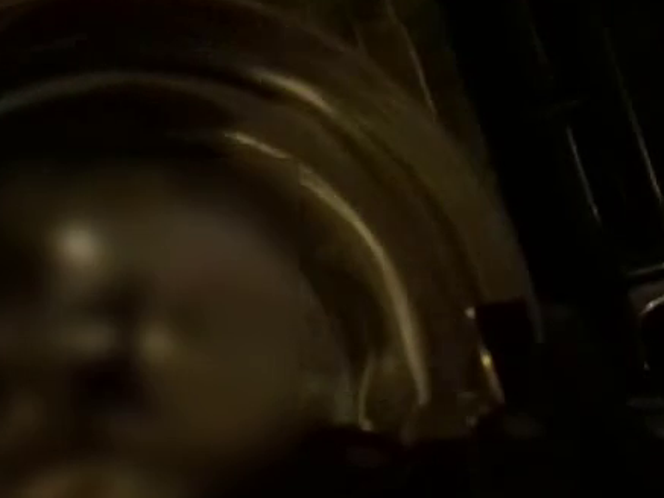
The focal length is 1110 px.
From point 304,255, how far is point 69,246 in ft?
0.15

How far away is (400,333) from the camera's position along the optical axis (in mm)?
215

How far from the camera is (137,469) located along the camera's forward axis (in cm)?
22.1

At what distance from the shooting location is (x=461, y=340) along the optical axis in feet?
0.69

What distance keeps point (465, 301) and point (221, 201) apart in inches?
2.06

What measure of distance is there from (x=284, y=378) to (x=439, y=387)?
32 millimetres

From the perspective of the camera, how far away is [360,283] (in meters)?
0.22

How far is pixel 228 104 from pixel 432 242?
47mm

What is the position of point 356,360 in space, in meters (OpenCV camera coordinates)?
(0.005, 0.022, 0.219)

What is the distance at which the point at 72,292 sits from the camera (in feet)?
0.72

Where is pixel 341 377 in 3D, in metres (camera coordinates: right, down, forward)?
(0.002, 0.025, 0.220)

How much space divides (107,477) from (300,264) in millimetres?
57

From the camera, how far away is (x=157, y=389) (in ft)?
0.73

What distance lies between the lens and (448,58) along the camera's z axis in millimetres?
681

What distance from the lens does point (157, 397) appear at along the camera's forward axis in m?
0.22

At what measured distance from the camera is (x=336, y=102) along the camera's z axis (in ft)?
0.69

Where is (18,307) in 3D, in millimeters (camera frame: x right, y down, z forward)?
(-62, 12, 219)
